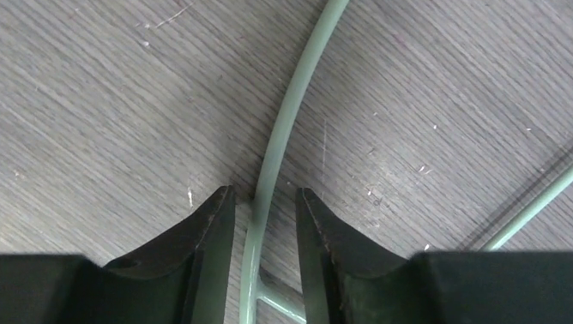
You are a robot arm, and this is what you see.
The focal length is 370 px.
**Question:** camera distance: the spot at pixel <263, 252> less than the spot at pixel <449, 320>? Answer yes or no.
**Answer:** no

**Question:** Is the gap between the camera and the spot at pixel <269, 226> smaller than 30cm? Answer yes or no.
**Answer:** yes

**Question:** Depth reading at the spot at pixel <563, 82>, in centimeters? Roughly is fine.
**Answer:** The range from the camera to the spot at pixel <563, 82> is 14cm.

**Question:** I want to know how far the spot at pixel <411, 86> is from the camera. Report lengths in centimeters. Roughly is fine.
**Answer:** The spot at pixel <411, 86> sits 14cm from the camera.

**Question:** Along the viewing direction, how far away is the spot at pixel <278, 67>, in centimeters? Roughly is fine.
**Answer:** The spot at pixel <278, 67> lies at roughly 14cm from the camera.

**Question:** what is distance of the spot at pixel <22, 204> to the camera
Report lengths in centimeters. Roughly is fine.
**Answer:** The distance from the camera to the spot at pixel <22, 204> is 15cm.

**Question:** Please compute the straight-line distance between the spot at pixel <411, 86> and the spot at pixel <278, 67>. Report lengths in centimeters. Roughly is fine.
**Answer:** A straight line from the spot at pixel <411, 86> to the spot at pixel <278, 67> would be 5cm long.

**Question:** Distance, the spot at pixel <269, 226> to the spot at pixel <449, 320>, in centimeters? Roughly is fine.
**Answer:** The distance from the spot at pixel <269, 226> to the spot at pixel <449, 320> is 13cm.

